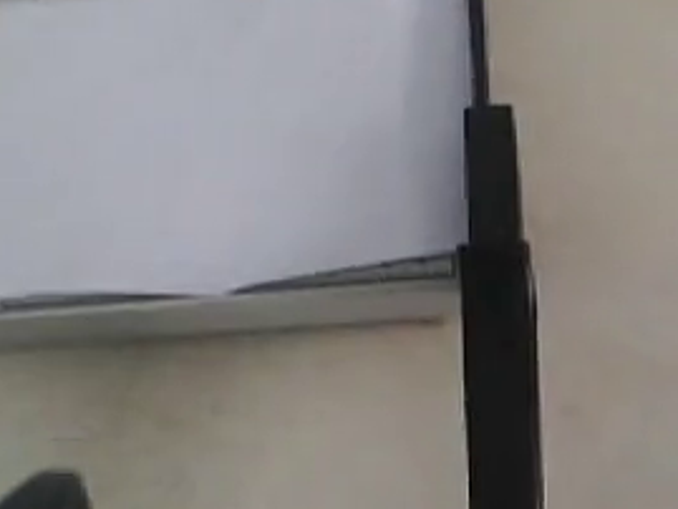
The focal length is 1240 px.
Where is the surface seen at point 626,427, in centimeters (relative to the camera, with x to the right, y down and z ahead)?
(8.9, 5.4, 38.4)

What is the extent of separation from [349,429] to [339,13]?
0.449 ft

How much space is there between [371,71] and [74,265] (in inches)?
4.46

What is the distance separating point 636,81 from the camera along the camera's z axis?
424 millimetres

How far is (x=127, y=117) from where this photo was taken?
41.8cm

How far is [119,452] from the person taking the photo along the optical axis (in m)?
0.416

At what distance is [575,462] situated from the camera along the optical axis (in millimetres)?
383

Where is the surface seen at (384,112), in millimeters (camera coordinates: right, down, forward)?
(15, -46, 398)

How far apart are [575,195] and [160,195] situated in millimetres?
137

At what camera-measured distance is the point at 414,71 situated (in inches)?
15.76

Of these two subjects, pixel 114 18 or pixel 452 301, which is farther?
pixel 114 18

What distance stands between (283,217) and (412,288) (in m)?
0.048

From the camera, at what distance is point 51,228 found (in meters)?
0.409

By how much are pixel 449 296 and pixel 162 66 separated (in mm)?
128

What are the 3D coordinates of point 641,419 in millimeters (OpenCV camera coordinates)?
(94, 51, 384)

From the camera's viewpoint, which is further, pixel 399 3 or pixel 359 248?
pixel 399 3

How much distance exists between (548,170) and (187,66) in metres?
0.126

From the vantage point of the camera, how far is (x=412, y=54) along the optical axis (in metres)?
0.403

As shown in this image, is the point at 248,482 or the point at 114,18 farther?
the point at 114,18

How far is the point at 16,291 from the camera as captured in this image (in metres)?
0.404

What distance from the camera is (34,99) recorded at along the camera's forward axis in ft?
1.407
